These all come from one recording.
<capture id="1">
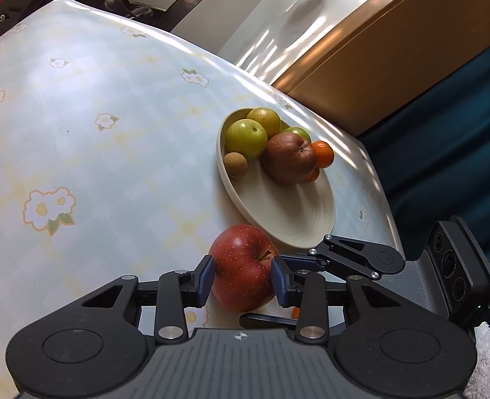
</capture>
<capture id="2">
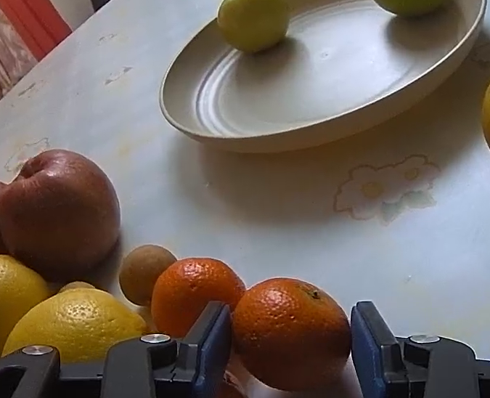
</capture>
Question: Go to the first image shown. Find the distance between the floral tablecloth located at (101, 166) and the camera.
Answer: Roughly 181 mm from the viewpoint.

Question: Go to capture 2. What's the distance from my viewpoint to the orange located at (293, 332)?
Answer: I'd estimate 132 mm.

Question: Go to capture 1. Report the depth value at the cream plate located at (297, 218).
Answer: 308 mm or so.

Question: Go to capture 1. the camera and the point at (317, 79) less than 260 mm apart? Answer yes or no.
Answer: no

